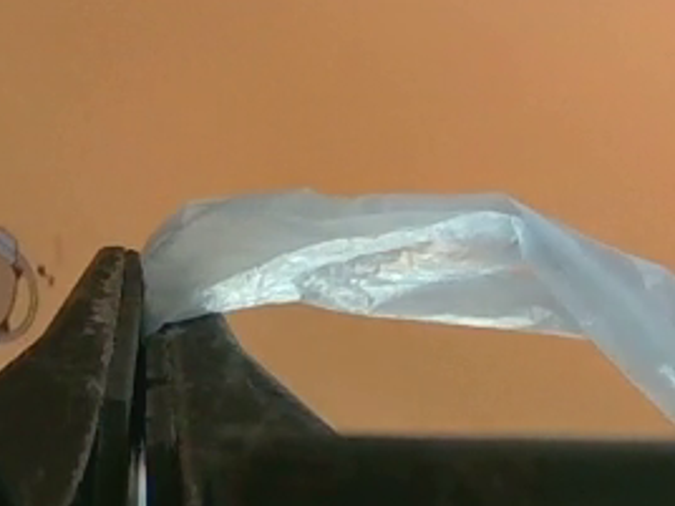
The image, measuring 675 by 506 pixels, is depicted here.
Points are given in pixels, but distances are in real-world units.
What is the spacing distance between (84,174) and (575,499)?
17.4 cm

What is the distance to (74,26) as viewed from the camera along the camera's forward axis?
20.3cm

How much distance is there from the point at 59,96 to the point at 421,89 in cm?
6.8

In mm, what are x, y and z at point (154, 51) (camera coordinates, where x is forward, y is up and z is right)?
(200, 38, -34)

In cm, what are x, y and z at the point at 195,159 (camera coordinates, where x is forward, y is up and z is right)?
(19.5, 1.7, -2.6)

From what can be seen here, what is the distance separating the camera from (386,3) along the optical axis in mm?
200

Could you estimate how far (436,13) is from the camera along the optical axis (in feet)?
0.654

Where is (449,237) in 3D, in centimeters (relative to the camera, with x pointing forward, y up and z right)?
(13.5, 0.2, 1.3)

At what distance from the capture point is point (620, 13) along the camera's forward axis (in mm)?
203

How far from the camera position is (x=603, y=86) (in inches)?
7.77

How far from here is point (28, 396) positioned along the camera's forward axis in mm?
91

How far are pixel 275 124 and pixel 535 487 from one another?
0.163 m

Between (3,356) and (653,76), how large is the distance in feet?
0.424

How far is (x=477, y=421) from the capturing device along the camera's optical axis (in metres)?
0.185

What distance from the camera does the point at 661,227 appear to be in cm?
19.2

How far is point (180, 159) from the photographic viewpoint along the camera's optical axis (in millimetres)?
196
